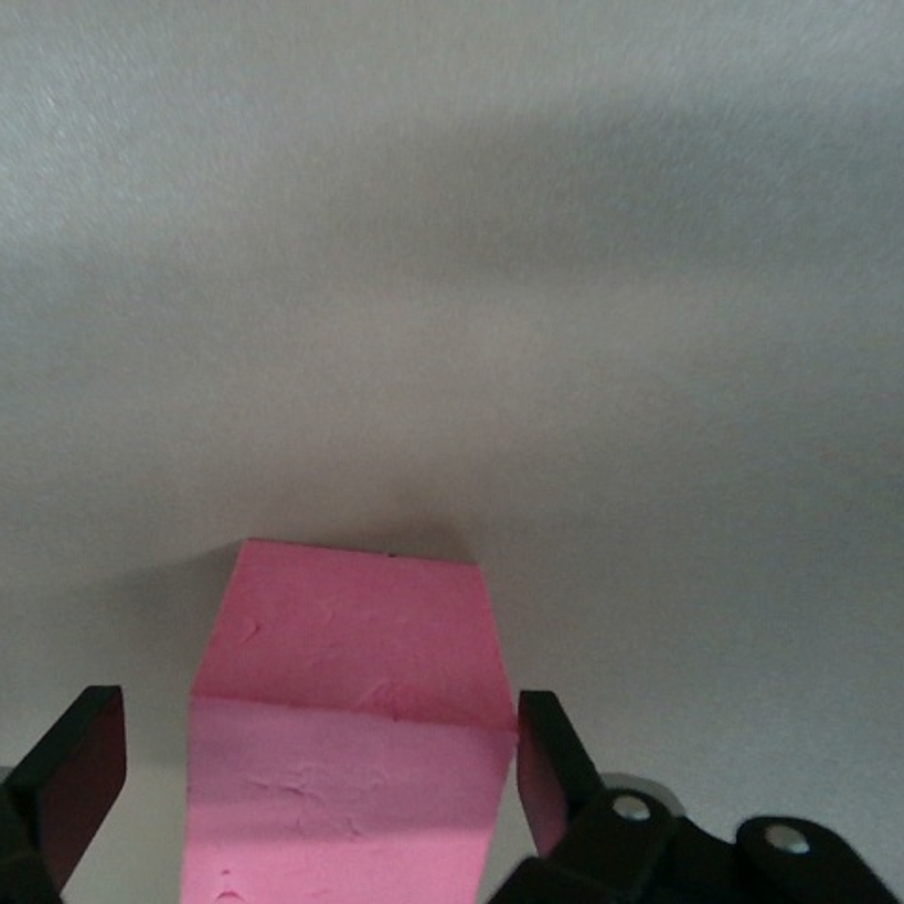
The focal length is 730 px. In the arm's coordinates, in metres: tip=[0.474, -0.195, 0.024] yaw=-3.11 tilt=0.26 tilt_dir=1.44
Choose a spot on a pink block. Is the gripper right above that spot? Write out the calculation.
Pink block: at (353, 729)
Going straight down, the gripper lands at: (319, 736)
Offset right in the picture ≈ 0.010 m
Offset up in the picture ≈ 0.025 m
Picture right, in the arm's axes = (cos(yaw), sin(yaw)) = (cos(-3.11), sin(-3.11)) = (-1.000, -0.032)
Picture up, in the arm's axes = (-sin(yaw), cos(yaw)) = (0.032, -1.000)
Move = offset right × picture right + offset up × picture up = 0.010 × (-1.000, -0.032) + 0.025 × (0.032, -1.000) = (-0.009, -0.025) m
New position = tip + move = (0.474, -0.195) + (-0.009, -0.025) = (0.465, -0.220) m
Distance to move = √((-0.009)² + (-0.025)²) = 0.027 m
Lined up (within 0.02 m)? 0.027 ≥ 0.02, so no
